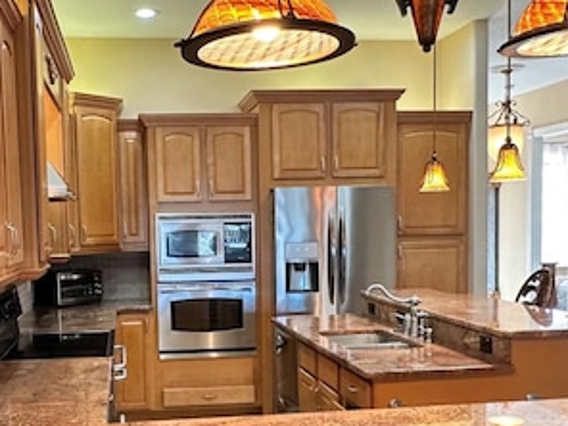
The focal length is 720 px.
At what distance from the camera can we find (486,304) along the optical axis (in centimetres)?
404

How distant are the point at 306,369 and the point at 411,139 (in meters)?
2.41

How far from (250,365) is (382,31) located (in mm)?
2786

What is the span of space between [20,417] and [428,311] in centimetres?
228

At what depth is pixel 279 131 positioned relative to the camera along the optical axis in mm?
5236

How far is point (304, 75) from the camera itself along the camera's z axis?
5847mm

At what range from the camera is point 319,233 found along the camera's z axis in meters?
5.14

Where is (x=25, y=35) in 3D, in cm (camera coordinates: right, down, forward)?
(-100, -68, 278)

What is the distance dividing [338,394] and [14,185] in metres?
1.70

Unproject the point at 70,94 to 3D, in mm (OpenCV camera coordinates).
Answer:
(-1489, -813, 4965)

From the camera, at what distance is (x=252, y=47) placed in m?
1.89

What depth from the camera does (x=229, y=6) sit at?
1.67 m

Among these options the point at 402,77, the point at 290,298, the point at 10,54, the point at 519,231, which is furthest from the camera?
the point at 519,231

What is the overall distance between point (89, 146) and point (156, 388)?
71.8 inches

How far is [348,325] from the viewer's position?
4.12 meters

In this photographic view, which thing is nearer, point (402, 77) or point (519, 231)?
point (402, 77)

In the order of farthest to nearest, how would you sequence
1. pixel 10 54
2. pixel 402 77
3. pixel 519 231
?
pixel 519 231, pixel 402 77, pixel 10 54

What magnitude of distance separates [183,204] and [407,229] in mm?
1745

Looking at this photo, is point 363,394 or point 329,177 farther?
point 329,177

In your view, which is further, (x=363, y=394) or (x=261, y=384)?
(x=261, y=384)

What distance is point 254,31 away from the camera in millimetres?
1602

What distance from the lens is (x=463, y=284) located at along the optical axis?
223 inches

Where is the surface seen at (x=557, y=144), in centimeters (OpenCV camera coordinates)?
(326, -79, 905)
